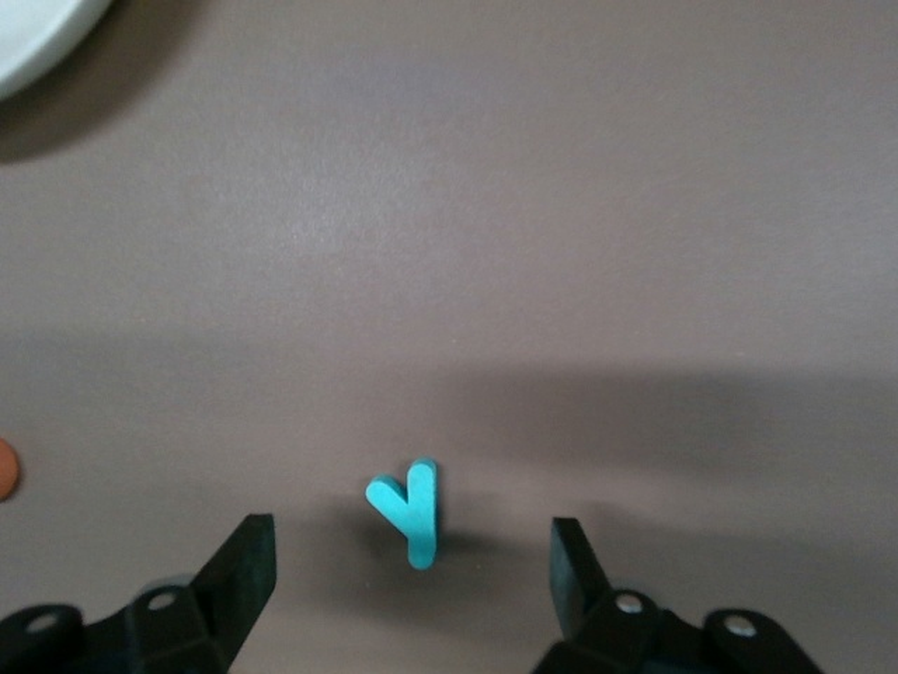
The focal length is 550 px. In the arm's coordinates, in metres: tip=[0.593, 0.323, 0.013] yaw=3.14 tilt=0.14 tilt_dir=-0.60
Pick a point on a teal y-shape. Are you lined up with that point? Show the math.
Teal y-shape: pixel (409, 510)
Spot straight below the gripper: (422, 523)
Gap right in the image ≈ -0.004 m
Gap up in the image ≈ 0.004 m
Image right, in the arm's axes = (cos(yaw), sin(yaw)) = (cos(3.14), sin(3.14)) = (-1.000, 0.002)
Image up, in the arm's axes = (-sin(yaw), cos(yaw)) = (-0.002, -1.000)
Move = gap right × image right + gap up × image up = -0.004 × (-1.000, 0.002) + 0.004 × (-0.002, -1.000) = (0.004, -0.004) m
Goal = tip + move = (0.593, 0.323) + (0.004, -0.004) = (0.597, 0.319) m
Length of the move = √(0.004² + (-0.004)²) = 0.006 m
Lined up (within 0.02 m)? 0.006 < 0.02, so yes
